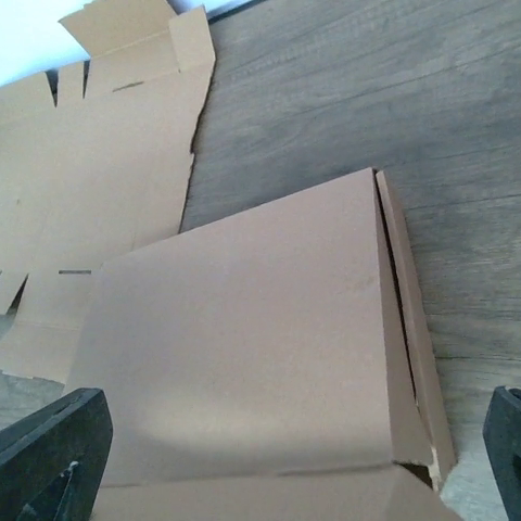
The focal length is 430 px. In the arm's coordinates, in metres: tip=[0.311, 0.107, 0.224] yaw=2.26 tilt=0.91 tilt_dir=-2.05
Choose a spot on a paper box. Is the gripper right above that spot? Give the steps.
Paper box: at (243, 346)
Where the gripper would land: (427, 422)
Error right in the image ~ -0.094 m
Error up in the image ~ 0.041 m
Image right, in the arm's axes = (cos(yaw), sin(yaw)) = (cos(2.26), sin(2.26)) = (-0.636, 0.772)
Image up, in the arm's axes = (-sin(yaw), cos(yaw)) = (-0.772, -0.636)
Move = error right * image right + error up * image up = -0.094 * (-0.636, 0.772) + 0.041 * (-0.772, -0.636) = (0.028, -0.099) m
New position = tip + move = (0.311, 0.107) + (0.028, -0.099) = (0.339, 0.008) m
Distance to move = sqrt(0.028**2 + (-0.099)**2) = 0.103 m
Lined up (within 0.02 m)? 0.103 >= 0.02, so no
